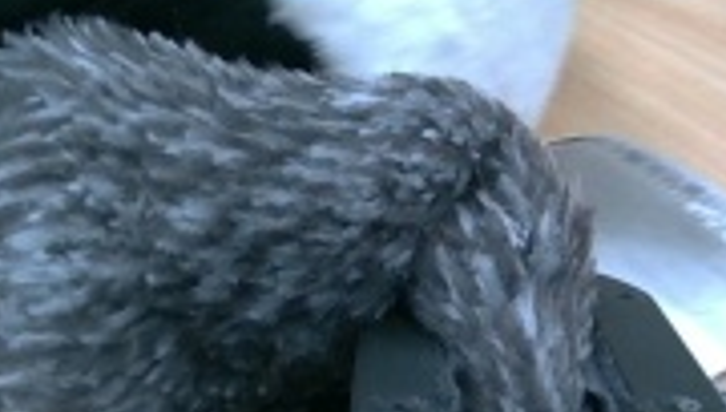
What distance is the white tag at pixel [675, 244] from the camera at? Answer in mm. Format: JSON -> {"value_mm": 200}
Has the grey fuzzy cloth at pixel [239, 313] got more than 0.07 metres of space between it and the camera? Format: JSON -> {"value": true}
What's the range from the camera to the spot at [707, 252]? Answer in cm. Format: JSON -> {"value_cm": 19.8}
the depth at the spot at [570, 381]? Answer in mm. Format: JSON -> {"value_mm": 79}
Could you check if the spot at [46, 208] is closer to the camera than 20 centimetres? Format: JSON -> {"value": true}
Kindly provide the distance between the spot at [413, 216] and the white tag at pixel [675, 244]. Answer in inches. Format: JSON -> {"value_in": 5.1}
